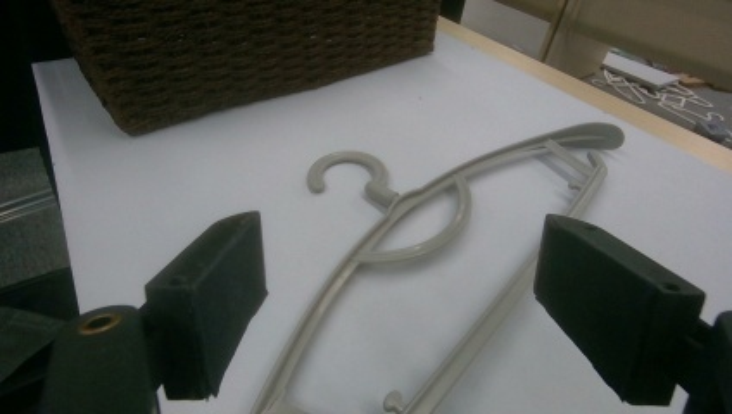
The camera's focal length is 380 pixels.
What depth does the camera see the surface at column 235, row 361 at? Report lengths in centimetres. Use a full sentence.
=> The camera sees the surface at column 235, row 361 at a depth of 20.1 cm.
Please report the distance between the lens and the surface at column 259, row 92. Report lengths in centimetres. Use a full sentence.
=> The photo places the surface at column 259, row 92 at a depth of 38.0 cm.
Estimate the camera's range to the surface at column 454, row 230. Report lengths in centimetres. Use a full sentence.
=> From where the picture was taken, the surface at column 454, row 230 is about 26.0 cm away.
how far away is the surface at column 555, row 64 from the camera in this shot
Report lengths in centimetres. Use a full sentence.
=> Looking through the camera, the surface at column 555, row 64 is about 173.7 cm away.
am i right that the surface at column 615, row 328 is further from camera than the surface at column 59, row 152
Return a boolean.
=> False
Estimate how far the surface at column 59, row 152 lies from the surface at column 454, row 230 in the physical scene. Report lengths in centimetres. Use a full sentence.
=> The surface at column 454, row 230 and the surface at column 59, row 152 are 33.3 cm apart.
